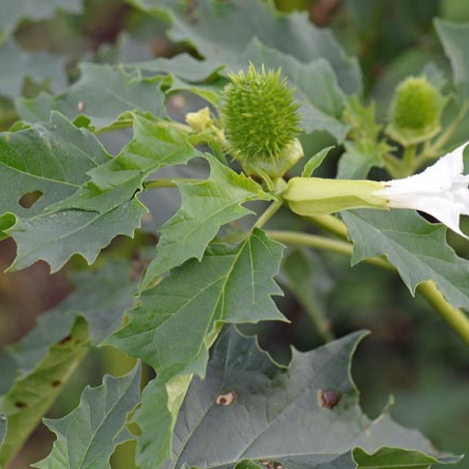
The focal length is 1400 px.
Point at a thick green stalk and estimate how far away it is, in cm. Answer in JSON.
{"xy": [450, 319], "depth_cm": 58.8}
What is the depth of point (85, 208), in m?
0.500
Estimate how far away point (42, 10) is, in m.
0.754
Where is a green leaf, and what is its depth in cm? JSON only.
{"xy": [243, 27], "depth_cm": 65.0}
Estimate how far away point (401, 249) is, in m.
0.507
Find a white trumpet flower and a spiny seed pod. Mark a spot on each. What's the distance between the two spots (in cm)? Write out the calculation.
White trumpet flower: pixel (437, 191), depth: about 48.5 cm
Spiny seed pod: pixel (262, 120), depth: about 52.4 cm
Gap across the image: about 6.6 cm
Depth gap = 52.4 - 48.5 = 3.9 cm
Total distance = sqrt(gap across the image^2 + depth gap^2) = sqrt(6.6^2 + 3.9^2) = 7.7 cm
